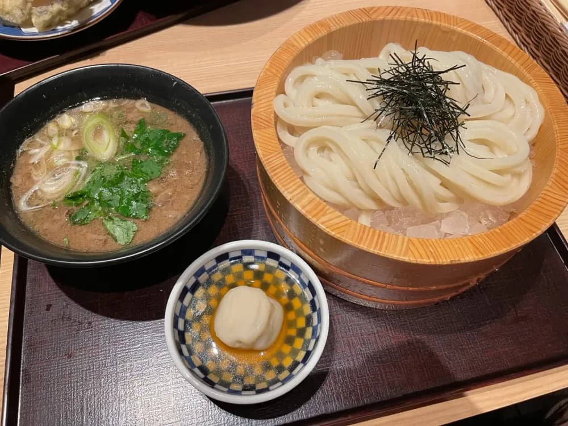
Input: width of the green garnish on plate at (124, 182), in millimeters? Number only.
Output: 54
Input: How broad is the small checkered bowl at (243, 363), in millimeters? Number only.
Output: 98
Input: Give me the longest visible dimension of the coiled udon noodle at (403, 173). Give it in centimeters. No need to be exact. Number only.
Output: 16
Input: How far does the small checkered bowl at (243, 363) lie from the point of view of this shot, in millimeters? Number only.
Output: 335
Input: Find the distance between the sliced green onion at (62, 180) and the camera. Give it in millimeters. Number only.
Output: 379
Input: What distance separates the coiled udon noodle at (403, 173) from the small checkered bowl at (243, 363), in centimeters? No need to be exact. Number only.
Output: 15
